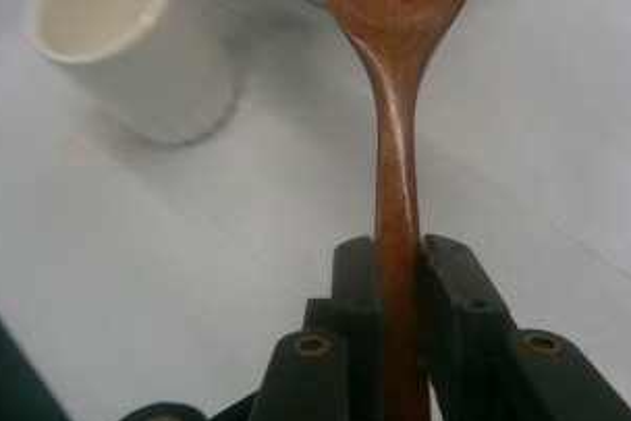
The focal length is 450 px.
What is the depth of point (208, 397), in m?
0.193
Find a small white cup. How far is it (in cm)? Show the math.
Position in the image: (131, 63)
Edges: (61, 72), (235, 72)
Span in pixels = 235 - 61 = 174 px
Real span ≈ 7.4 cm
Depth = focal length * real span / span in pixels = 450 * 7.4 / 174 = 19.1 cm
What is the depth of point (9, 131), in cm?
26.1
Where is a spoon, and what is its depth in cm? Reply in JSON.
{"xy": [397, 133], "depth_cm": 11.7}
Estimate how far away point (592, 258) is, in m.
0.180
